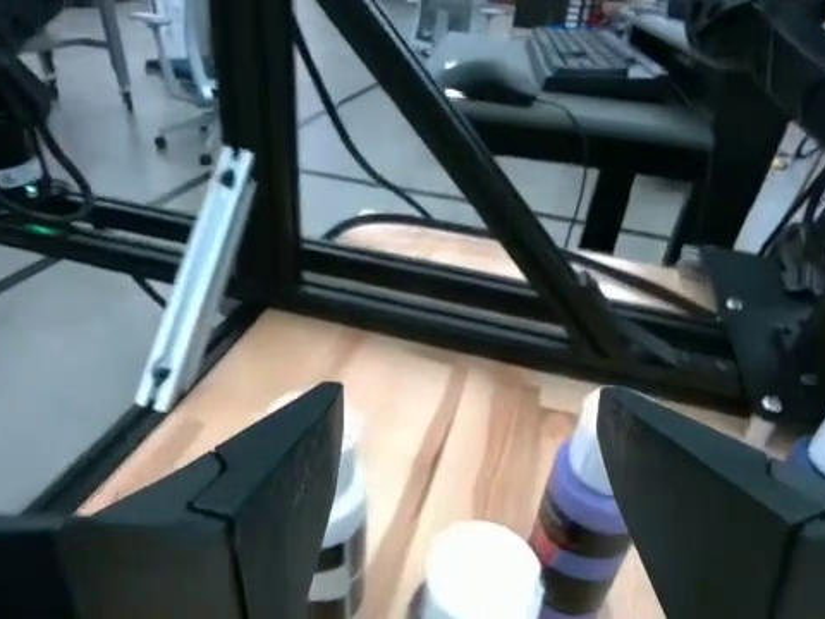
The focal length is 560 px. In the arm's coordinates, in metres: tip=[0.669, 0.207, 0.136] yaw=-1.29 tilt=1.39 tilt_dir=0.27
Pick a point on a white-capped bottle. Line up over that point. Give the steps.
White-capped bottle: pixel (471, 573)
Spot straight below the gripper: (455, 547)
Offset right in the image ≈ 0.003 m
Offset up in the image ≈ -0.006 m
Image right, in the arm's axes = (cos(yaw), sin(yaw)) = (cos(-1.29), sin(-1.29)) = (0.277, -0.961)
Image up, in the arm's axes = (-sin(yaw), cos(yaw)) = (0.961, 0.277)
Move = offset right × image right + offset up × image up = 0.003 × (0.277, -0.961) + (-0.006) × (0.961, 0.277) = (-0.005, -0.005) m
New position = tip + move = (0.669, 0.207) + (-0.005, -0.005) = (0.664, 0.202) m
Distance to move = √((-0.005)² + (-0.005)²) = 0.007 m
Lined up before moving (within 0.02 m)? 0.007 < 0.02, so yes
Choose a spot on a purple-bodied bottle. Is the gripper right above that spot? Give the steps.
Purple-bodied bottle: pixel (576, 499)
Spot straight below the gripper: (455, 547)
Offset right in the image ≈ 0.044 m
Offset up in the image ≈ 0.039 m
Image right, in the arm's axes = (cos(yaw), sin(yaw)) = (cos(-1.29), sin(-1.29)) = (0.277, -0.961)
Image up, in the arm's axes = (-sin(yaw), cos(yaw)) = (0.961, 0.277)
Move = offset right × image right + offset up × image up = 0.044 × (0.277, -0.961) + 0.039 × (0.961, 0.277) = (0.050, -0.031) m
New position = tip + move = (0.669, 0.207) + (0.050, -0.031) = (0.719, 0.176) m
Distance to move = √(0.050² + (-0.031)²) = 0.059 m
Lined up (within 0.02 m)? 0.059 ≥ 0.02, so no
